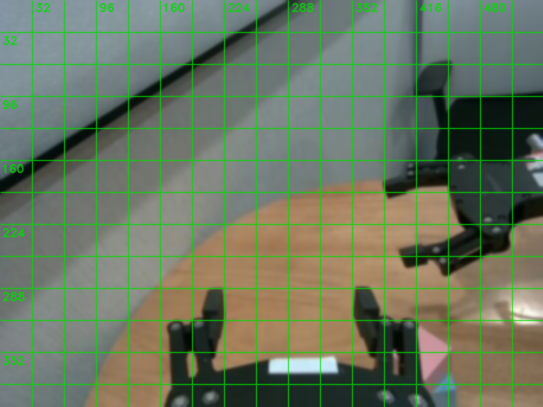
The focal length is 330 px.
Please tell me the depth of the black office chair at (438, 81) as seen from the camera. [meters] 1.041 meters.
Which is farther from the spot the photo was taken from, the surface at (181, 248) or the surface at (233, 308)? The surface at (181, 248).
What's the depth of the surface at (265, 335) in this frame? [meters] 0.382 meters.
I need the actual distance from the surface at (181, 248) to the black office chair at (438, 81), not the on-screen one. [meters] 0.960 meters.
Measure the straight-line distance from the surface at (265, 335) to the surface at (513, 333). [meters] 0.242 meters.
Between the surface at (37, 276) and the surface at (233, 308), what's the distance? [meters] 0.234 meters.
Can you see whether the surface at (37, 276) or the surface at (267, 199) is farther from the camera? The surface at (267, 199).
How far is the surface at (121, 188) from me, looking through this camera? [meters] 0.448 meters.
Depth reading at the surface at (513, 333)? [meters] 0.295 meters.
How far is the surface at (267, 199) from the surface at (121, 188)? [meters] 0.314 meters.
